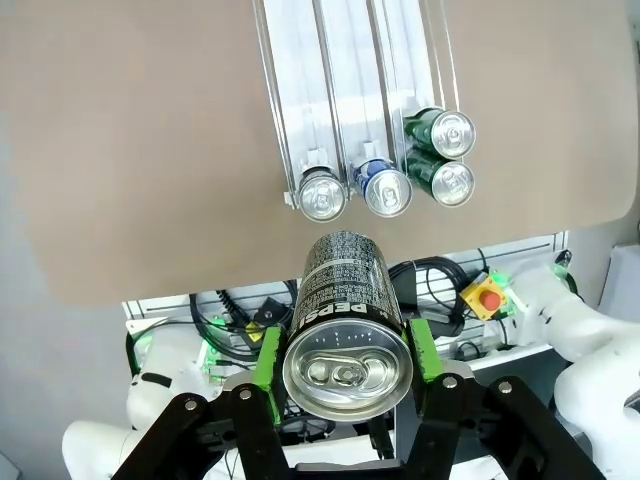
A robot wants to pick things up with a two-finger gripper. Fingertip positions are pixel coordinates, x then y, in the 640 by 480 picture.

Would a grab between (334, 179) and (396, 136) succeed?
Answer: No

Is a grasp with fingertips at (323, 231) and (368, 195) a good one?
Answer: No

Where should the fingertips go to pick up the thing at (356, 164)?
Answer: [[352, 199], [405, 164]]

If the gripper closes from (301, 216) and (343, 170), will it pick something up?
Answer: Yes

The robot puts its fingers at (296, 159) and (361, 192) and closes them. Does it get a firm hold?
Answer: No

